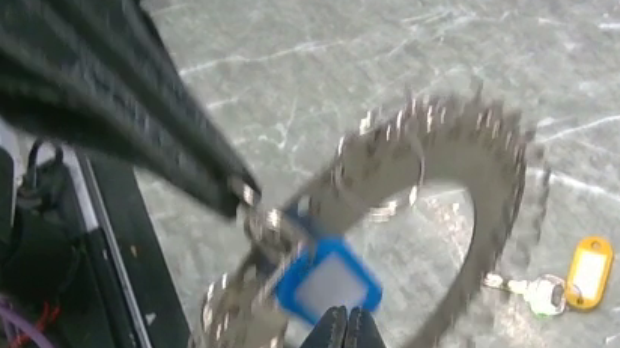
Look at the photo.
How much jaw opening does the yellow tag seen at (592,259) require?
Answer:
Probably around 0.9in.
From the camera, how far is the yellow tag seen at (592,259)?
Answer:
14.3in or so.
